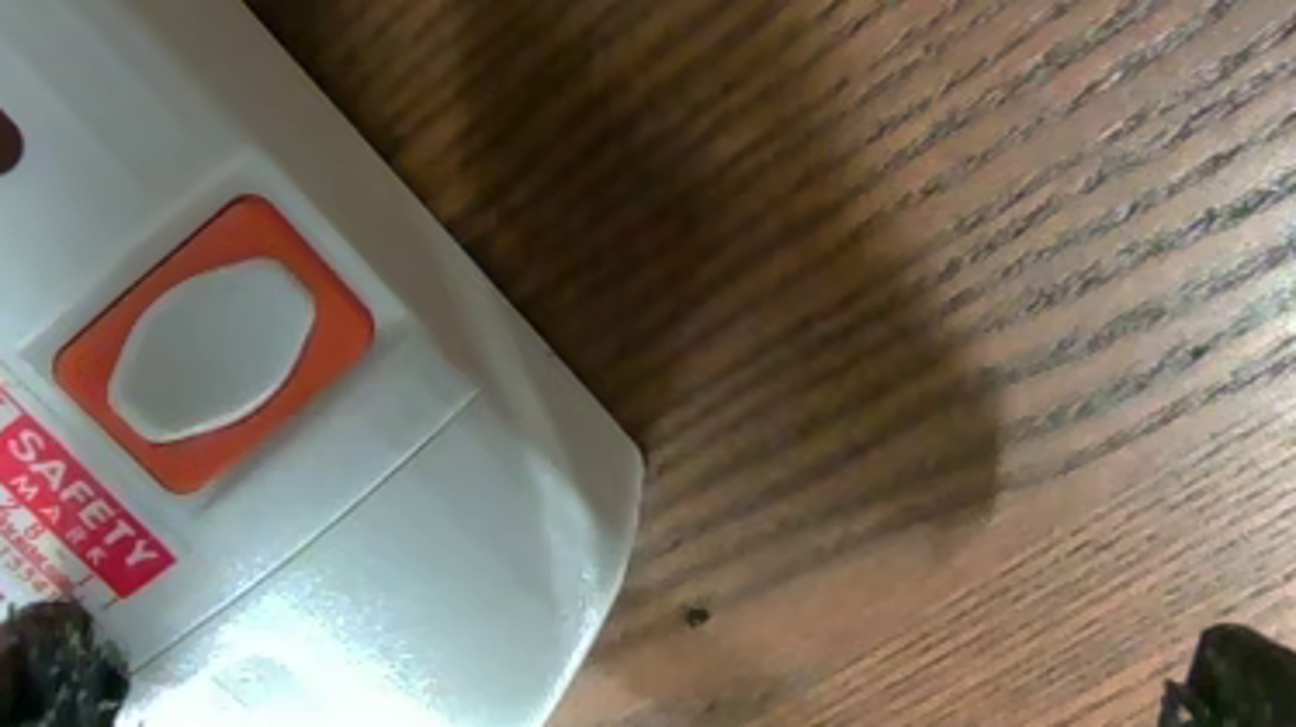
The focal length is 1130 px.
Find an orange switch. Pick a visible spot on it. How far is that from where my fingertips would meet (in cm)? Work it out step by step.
Where the fingertips would meet: at (649, 671), depth: about 9.5 cm
Orange switch: at (233, 334), depth: about 9.2 cm
Ahead = object depth - fingertip depth = 9.2 - 9.5 = -0.3 cm
Right of the fingertips: about -3.4 cm
Down from the fingertips: about -2.9 cm
Distance = sqrt(ahead^2 + right^2 + down^2) = sqrt((-0.3)^2 + (-3.4)^2 + (-2.9)^2) = 4.5 cm
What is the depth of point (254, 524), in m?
0.097
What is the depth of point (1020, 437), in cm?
11.5
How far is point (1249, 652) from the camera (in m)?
0.086
